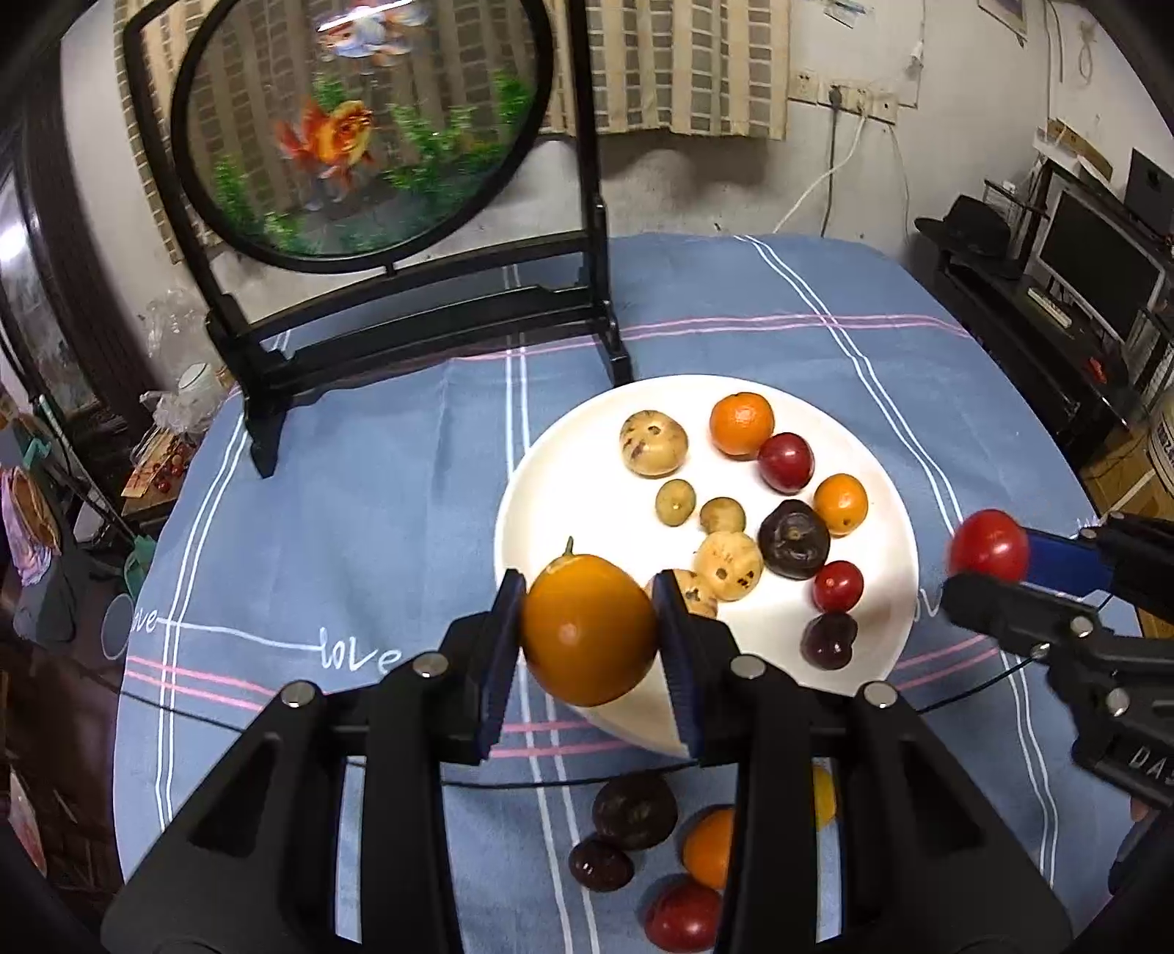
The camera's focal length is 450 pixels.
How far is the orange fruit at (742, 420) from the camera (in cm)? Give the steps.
True size ≈ 4.3 cm
Edges: (742, 392), (742, 457)
Size in pixels = 457 - 392 = 65 px
Distance from the camera = focal length × true size / size in pixels = 450 × 4.3 / 65 = 29.8 cm
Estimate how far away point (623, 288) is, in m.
0.45
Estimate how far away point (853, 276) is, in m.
0.44
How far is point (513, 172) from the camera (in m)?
0.28
